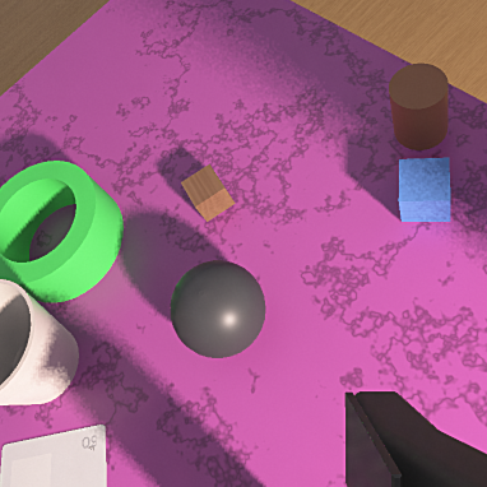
Is the cylinder located at <420, 106> to the gripper's left or to its right?
Answer: Right.
Is the roll of tape located at <26, 216> to the gripper's left or to its right?
Answer: Left.
Is the card located at <56, 460> to the gripper's left or to its right?
Answer: Left.
Is the cube located at <425, 190> to the gripper's left or to its right?
Answer: Right.
Is the spot at <10, 253> to the gripper's left or to its right?
Answer: Left.
Is the spot at <93, 361> to the gripper's left or to its right?
Answer: Left.
How far would my fingertips travel in a straight line to get to the ball located at <217, 309> (millimeters)? A rough figure will do.
Answer: 256mm.
